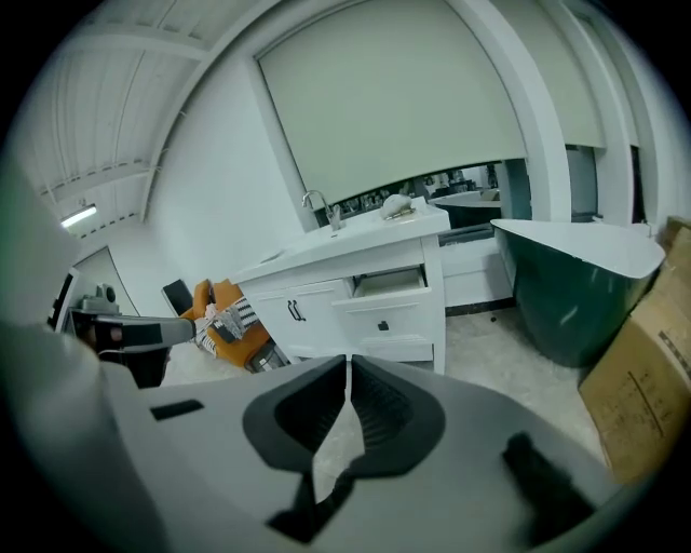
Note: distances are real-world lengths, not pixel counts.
the spot at (243, 156)–the spot at (424, 234) distance	55.5 inches.
the spot at (272, 359)–the spot at (261, 311) distance	16.1 inches.
the spot at (272, 245)–the spot at (302, 146) distance	31.7 inches.
depth order the spot at (261, 311) vs the spot at (395, 325) - farther	The spot at (261, 311).
the spot at (302, 146) camera distance	39.5 inches.
the spot at (424, 234) camera distance	16.3 inches.
